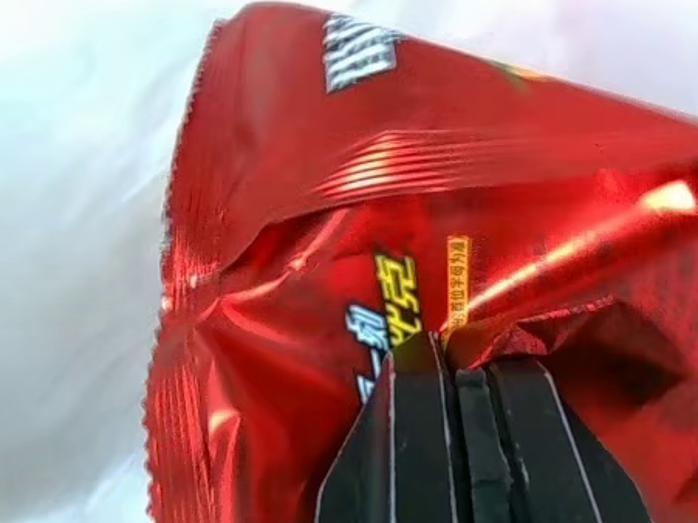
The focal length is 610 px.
For the surface at 479,463 versus the surface at 463,273, the deeper object is the surface at 463,273.
The depth of the surface at 574,277 is 94 mm.
Of the surface at 523,283 and the surface at 311,71, nearest the camera position is the surface at 523,283.
The camera is separated from the surface at 263,420 by 91 mm.
In camera coordinates, the surface at 401,177 has a depth of 105 mm.
The distance from the surface at 523,283 to the surface at 479,463 is 41 mm.
The distance from the surface at 574,277 to the surface at 463,273 is 18 mm.
